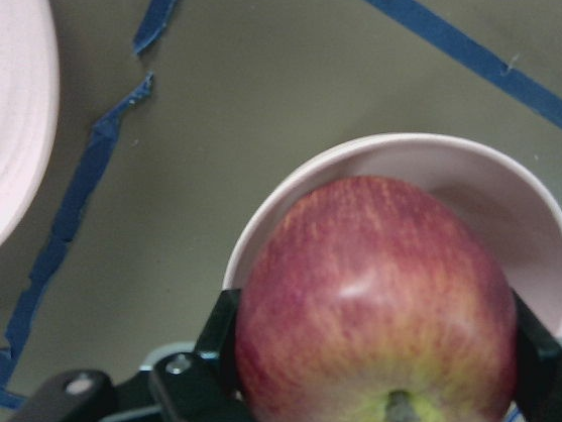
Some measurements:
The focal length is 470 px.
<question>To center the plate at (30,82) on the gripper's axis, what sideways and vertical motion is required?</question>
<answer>0.112 m left, 0.075 m up</answer>
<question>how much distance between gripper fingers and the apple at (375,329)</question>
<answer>approx. 0.050 m</answer>
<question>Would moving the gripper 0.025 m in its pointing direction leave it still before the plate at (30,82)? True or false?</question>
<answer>false</answer>
